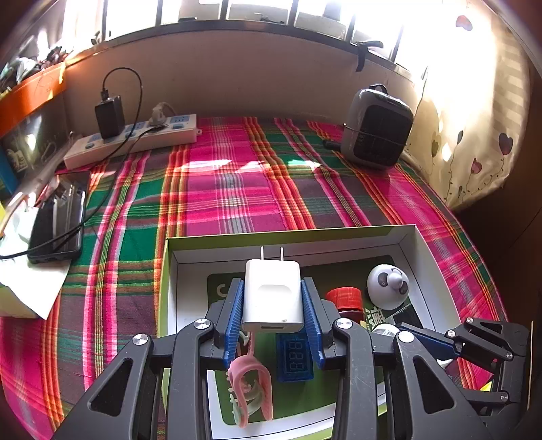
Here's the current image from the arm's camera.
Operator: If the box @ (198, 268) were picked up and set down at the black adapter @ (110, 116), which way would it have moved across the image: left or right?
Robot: left
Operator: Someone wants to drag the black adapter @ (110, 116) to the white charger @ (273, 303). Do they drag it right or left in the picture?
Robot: right
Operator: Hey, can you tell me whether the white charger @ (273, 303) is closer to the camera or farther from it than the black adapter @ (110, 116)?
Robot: closer
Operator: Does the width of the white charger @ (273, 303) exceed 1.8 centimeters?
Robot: yes
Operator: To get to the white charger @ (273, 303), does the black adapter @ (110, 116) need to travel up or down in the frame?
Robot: down
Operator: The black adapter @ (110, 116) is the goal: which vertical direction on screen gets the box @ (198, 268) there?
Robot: up
